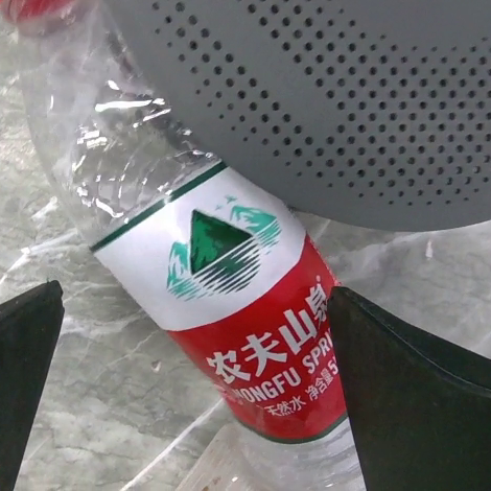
(1) Splitting the image down the middle, would the right piece hold more or less of the grey perforated disc at 408,107 than the left piece?
Solution: More.
(2) Seen from the camera, does reaching the bottle at 203,244 from its left put the hand between the grey perforated disc at 408,107 and the bottle at 203,244?
Solution: No.
